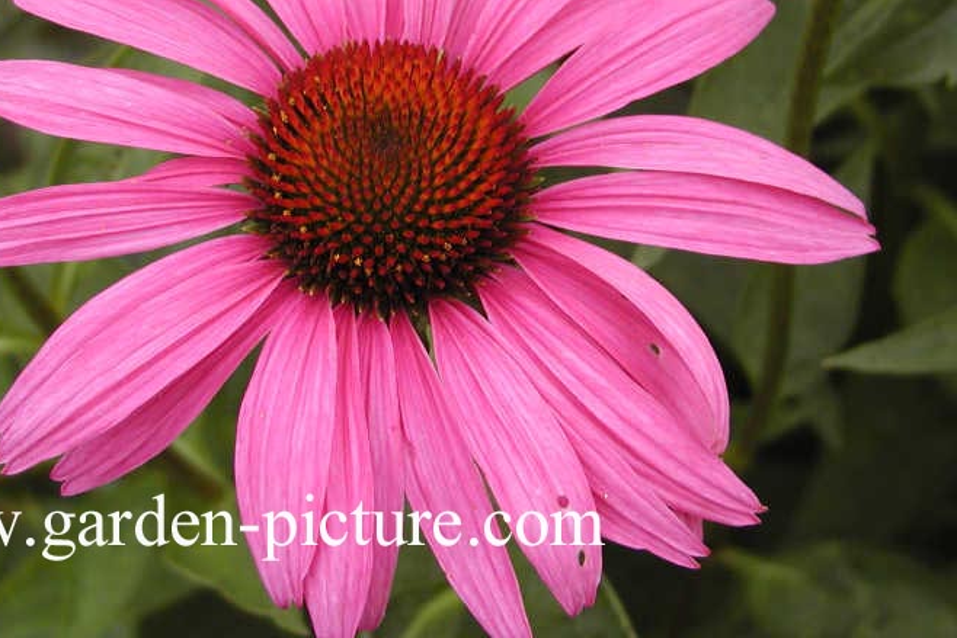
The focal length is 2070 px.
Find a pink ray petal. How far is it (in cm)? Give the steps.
Position in the image: (706, 215)
Edge pixels: (537, 195), (877, 244)
Apparent span = sqrt((877 - 537)^2 + (244 - 195)^2) = 344 px
Physical span: about 3.6 cm
Depth = focal length * physical span / apparent span = 2070 * 3.6 / 344 = 21.7 cm
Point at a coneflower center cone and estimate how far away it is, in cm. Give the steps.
Position in the image: (389, 175)
Edge pixels: (255, 143), (525, 207)
Apparent span = sqrt((525 - 255)^2 + (207 - 143)^2) = 277 px
Physical span: about 3.2 cm
Depth = focal length * physical span / apparent span = 2070 * 3.2 / 277 = 23.9 cm
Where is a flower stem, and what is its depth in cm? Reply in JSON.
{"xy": [805, 105], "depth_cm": 23.5}
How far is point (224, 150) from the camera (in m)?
0.237
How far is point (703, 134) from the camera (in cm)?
22.3
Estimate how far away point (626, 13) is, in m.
0.233
